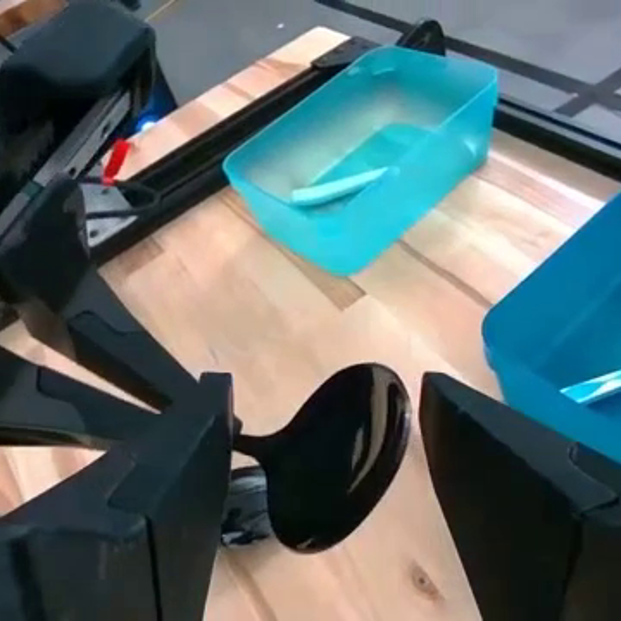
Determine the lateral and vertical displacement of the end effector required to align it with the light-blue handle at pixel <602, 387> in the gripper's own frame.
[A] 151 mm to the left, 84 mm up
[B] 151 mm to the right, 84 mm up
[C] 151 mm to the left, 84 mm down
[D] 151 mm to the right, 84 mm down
D
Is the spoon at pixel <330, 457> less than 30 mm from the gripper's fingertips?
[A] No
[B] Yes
B
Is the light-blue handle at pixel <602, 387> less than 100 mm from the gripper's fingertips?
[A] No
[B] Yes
A
